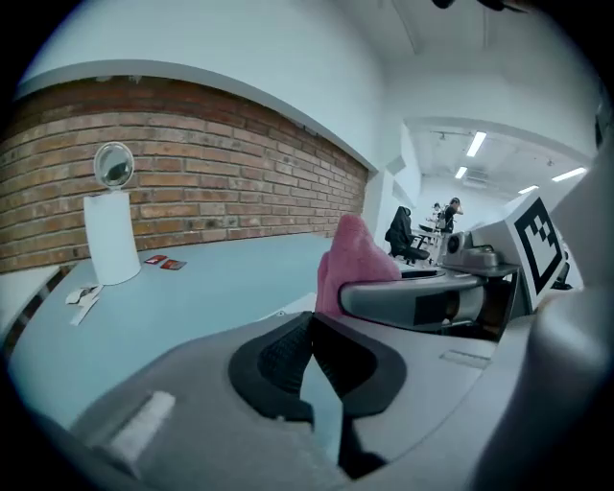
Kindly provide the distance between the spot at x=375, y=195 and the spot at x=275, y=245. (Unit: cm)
125.8

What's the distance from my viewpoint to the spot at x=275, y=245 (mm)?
655

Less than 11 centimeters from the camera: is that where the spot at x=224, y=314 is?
No.

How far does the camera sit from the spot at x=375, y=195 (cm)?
143.6

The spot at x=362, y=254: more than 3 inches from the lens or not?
Yes.

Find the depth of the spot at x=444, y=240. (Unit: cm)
229.4

